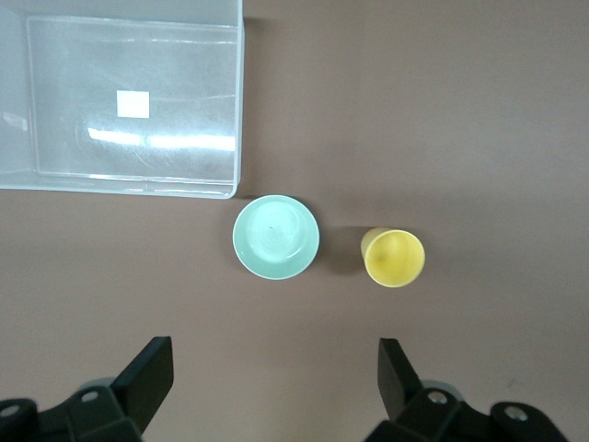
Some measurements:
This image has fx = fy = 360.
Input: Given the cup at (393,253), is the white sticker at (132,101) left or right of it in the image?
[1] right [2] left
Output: [2]
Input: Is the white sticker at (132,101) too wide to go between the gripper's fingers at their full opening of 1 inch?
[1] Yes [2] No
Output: [1]
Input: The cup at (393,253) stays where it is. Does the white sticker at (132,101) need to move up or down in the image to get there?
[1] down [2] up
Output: [1]
